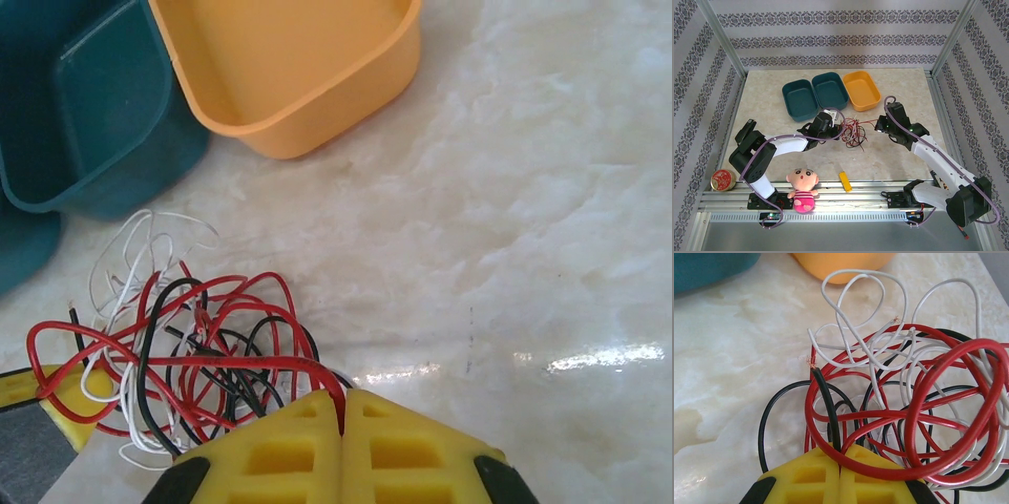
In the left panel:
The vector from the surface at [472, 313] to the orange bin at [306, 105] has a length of 6 in.
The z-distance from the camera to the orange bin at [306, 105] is 9 in.
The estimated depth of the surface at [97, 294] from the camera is 14 in.
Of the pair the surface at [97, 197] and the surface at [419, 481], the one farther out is the surface at [97, 197].
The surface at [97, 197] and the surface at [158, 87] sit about 5 in from each other.
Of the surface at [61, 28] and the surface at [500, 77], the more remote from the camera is the surface at [61, 28].
